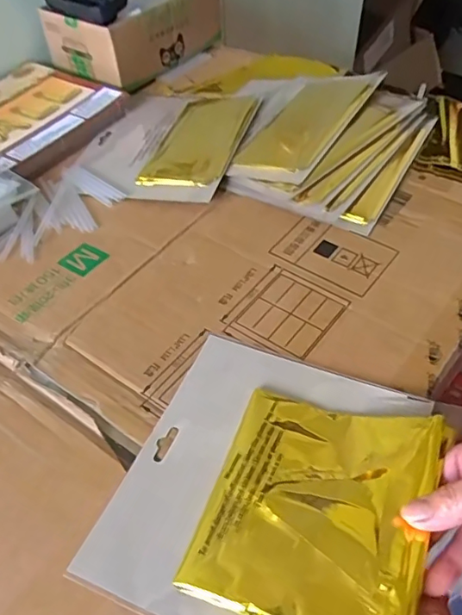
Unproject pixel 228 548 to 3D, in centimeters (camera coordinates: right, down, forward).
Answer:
(-0.1, 13.4, 27.6)

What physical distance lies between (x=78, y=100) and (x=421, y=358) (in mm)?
475

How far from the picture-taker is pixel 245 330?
0.407 meters

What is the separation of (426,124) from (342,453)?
1.331ft

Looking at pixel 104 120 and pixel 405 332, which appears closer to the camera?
pixel 405 332

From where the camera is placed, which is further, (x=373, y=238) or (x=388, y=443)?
(x=373, y=238)

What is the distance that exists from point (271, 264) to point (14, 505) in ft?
0.893

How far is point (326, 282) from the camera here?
17.37 inches

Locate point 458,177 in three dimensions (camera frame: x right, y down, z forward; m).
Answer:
(0.217, -0.119, 0.537)

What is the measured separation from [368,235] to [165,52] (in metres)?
0.375

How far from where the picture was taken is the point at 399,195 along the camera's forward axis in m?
0.515

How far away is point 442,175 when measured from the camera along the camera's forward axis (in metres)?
0.540

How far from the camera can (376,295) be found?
431 mm

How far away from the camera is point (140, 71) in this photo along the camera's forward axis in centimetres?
66.7

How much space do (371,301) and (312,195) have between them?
0.381 ft

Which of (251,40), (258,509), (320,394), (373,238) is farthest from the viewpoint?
(251,40)

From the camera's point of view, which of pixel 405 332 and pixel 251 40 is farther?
pixel 251 40

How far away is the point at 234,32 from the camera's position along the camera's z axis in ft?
5.012

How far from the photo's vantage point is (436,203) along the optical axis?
51.2 cm

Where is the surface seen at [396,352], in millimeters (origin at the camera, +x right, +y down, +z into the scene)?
(122, 35, 391)

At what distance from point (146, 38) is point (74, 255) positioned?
1.061ft

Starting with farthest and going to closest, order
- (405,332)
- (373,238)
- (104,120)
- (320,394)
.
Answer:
(104,120) > (373,238) > (405,332) > (320,394)

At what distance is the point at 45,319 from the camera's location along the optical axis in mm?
416
